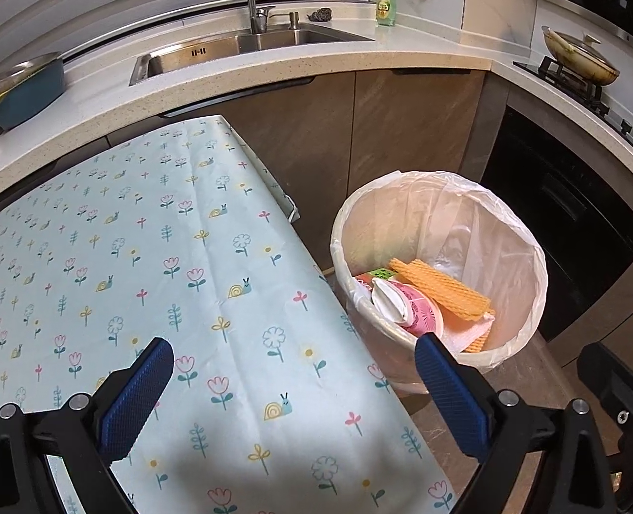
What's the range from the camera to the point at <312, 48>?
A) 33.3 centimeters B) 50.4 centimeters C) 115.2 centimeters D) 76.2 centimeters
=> B
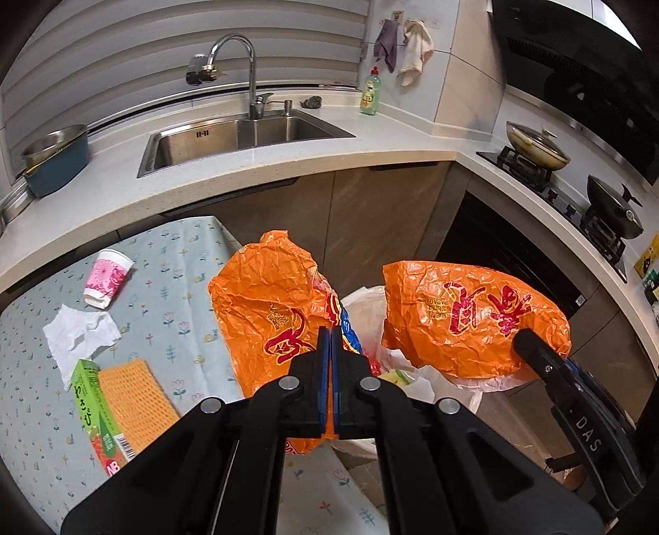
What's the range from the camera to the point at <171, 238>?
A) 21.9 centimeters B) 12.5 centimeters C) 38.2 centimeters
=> C
